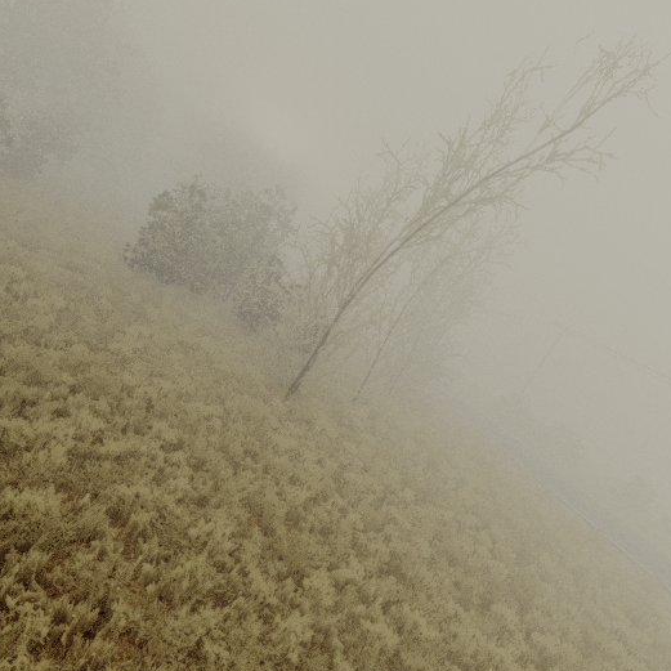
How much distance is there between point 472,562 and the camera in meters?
9.43

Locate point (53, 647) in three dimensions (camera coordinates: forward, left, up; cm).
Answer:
(420, 291, -323)

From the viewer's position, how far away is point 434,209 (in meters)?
13.8

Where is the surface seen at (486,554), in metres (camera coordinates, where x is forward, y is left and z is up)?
(10.34, -3.94, -5.73)

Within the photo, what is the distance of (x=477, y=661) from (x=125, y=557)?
5.91m

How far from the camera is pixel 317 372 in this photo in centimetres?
2030

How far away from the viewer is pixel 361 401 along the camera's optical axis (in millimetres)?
19442

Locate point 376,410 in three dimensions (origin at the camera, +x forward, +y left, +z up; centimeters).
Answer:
(1892, -193, -351)

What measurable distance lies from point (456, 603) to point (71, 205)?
3093 cm

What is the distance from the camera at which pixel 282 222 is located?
27.9 m

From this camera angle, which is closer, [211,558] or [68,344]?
[211,558]

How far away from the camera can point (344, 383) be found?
20.4m

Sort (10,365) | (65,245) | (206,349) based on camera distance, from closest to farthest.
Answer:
(10,365) < (206,349) < (65,245)

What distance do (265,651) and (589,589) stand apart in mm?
12312

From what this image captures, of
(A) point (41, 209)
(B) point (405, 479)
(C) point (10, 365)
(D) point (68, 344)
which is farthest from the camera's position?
(A) point (41, 209)

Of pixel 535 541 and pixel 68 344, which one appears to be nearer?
pixel 68 344

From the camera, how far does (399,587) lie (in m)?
7.65

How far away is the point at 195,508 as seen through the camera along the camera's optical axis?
7.05 m

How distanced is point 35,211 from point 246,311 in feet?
36.8

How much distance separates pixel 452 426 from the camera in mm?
25192

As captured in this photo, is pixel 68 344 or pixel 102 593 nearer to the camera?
pixel 102 593
